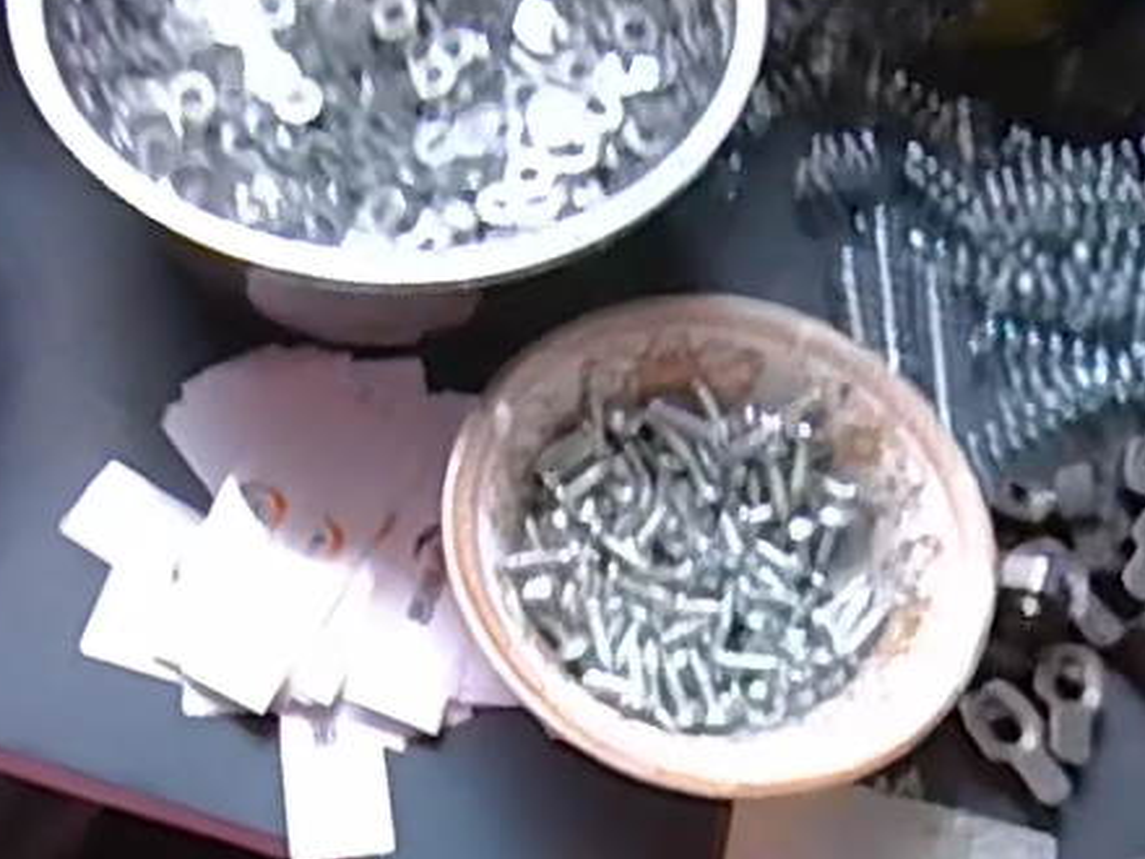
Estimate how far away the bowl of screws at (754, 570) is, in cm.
35.3
